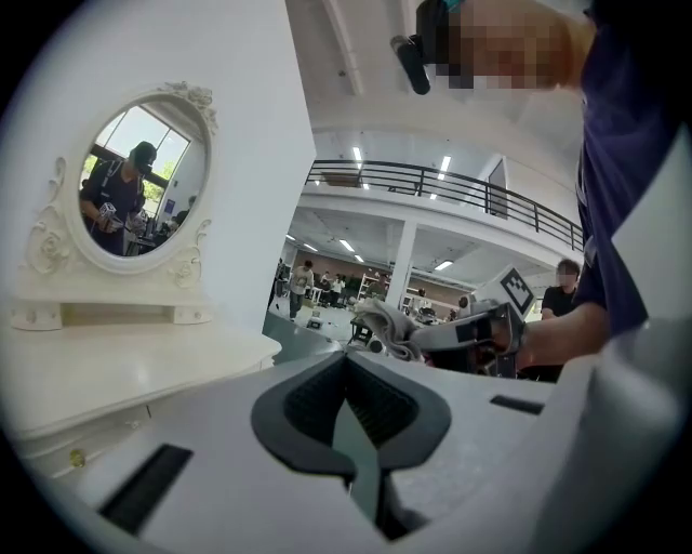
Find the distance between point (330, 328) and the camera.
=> ~147.6 inches
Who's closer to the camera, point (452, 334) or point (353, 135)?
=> point (452, 334)
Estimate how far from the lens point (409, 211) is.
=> ~99.8 inches
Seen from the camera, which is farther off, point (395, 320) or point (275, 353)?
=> point (275, 353)
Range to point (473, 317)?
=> ~6.5 inches
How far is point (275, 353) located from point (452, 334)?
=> ~22.7 inches
